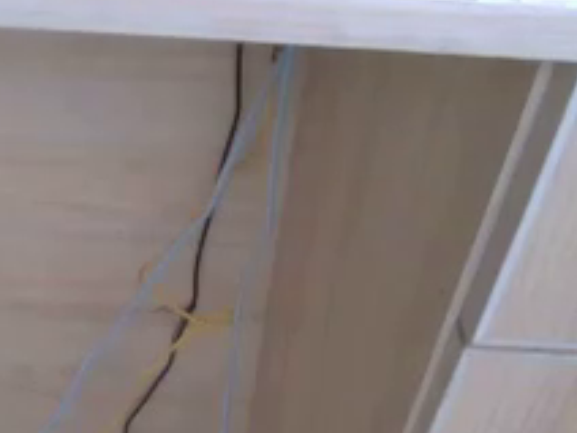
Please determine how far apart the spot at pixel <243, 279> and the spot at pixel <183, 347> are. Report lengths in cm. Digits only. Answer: 13.3
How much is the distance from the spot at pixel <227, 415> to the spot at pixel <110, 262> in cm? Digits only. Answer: 28.9
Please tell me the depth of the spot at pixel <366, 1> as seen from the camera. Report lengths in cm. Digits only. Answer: 24.2
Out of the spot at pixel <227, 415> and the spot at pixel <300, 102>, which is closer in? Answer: spot at pixel <300, 102>
